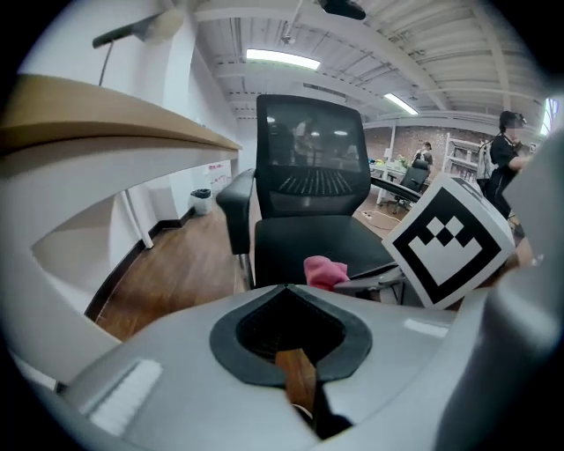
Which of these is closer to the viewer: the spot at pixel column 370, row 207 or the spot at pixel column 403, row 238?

the spot at pixel column 403, row 238

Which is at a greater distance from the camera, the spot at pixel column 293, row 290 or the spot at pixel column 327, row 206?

the spot at pixel column 327, row 206

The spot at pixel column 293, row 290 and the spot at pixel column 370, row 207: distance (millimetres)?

~2596 mm

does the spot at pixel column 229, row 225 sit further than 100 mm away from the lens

yes

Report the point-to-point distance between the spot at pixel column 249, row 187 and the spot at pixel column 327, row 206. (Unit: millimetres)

~451 mm

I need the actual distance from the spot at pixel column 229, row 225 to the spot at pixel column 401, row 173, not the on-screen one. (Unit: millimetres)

~3339 mm

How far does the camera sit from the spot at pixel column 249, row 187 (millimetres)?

~211 mm

